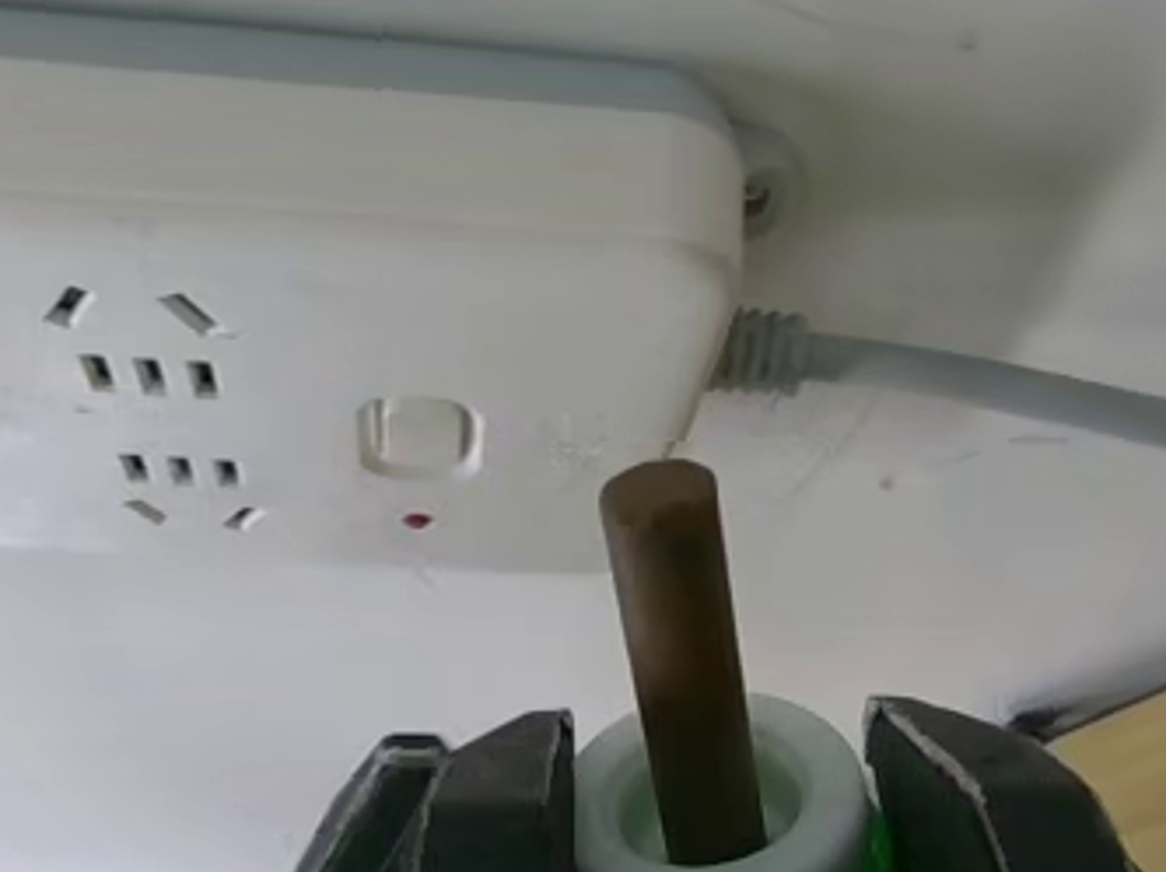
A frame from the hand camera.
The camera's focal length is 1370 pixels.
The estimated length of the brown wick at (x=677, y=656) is 27mm.
